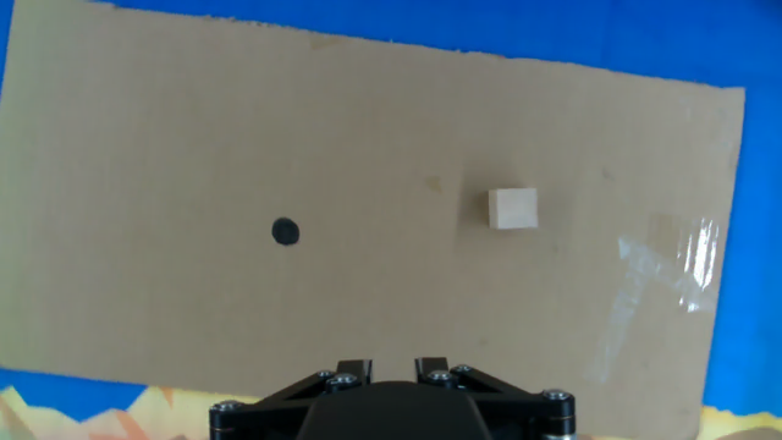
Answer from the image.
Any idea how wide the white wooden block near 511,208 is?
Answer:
1.4 inches
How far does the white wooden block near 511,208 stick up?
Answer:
1.3 inches
